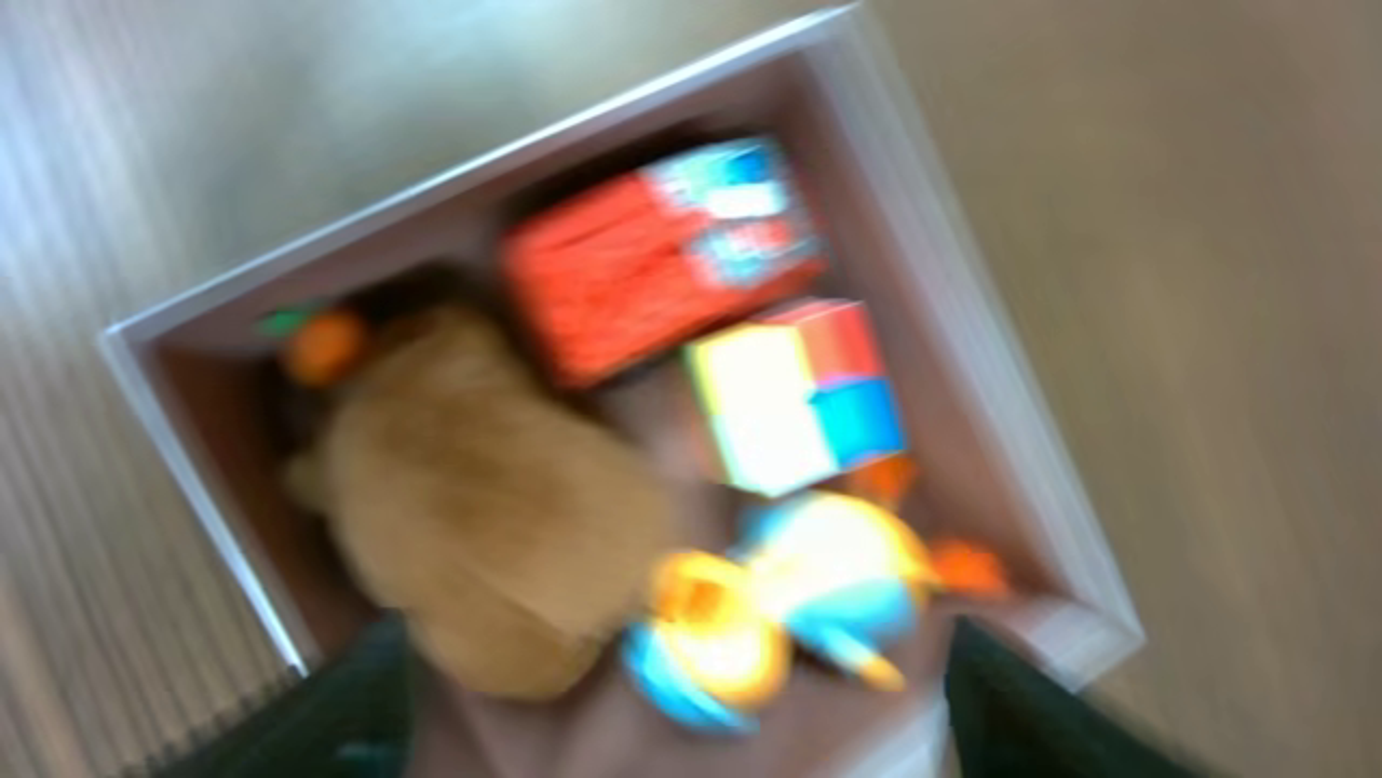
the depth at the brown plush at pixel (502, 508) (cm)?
roughly 17.9 cm
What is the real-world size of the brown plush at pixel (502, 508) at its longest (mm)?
roughly 98 mm
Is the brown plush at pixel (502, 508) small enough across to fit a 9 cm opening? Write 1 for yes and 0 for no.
1
